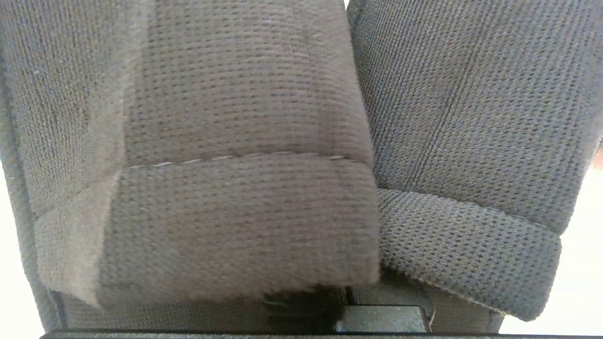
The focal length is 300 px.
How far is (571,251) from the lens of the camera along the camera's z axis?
0.85m

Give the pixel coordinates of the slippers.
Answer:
(235, 165)
